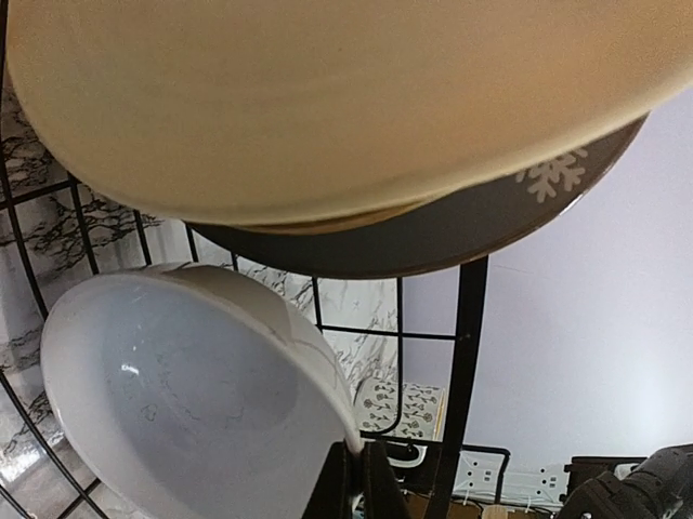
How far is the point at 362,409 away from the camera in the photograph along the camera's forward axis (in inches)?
18.92

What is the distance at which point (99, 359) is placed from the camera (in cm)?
11.6

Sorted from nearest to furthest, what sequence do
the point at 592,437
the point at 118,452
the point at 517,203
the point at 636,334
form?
1. the point at 517,203
2. the point at 118,452
3. the point at 636,334
4. the point at 592,437

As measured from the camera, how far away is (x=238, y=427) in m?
0.138

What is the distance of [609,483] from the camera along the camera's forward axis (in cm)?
17.0

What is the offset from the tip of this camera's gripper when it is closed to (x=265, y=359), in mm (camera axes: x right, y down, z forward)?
(-32, -20, 33)

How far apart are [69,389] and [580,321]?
0.773 meters

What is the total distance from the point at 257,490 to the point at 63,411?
0.086 meters

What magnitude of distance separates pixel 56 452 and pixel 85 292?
0.091 metres

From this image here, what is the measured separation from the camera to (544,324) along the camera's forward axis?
65.9 cm

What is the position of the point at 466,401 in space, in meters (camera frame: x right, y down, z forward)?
(0.069, 0.083, 0.207)

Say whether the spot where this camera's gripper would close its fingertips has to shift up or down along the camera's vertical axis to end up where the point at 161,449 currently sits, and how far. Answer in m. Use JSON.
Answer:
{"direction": "down", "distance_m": 0.026}

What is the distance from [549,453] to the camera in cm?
68.6

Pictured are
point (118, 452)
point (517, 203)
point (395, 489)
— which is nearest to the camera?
point (395, 489)

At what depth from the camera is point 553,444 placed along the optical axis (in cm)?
68.0

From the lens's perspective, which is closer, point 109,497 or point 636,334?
point 109,497

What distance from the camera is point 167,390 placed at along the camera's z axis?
136 millimetres

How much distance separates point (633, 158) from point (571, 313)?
0.334 meters

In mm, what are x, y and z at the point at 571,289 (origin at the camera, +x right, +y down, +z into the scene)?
(427, 43, 629)

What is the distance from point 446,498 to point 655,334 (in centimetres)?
66.1

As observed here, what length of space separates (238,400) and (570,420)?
2.607ft

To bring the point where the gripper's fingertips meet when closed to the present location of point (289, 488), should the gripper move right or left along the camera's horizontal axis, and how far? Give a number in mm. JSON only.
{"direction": "left", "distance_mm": 26}

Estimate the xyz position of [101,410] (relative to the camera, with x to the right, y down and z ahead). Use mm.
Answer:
(-105, 60, 120)

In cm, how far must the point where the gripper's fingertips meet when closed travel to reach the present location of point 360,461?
0.9

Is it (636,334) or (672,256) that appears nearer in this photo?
(672,256)

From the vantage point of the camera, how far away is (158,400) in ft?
0.443

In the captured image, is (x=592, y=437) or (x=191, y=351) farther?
(x=592, y=437)
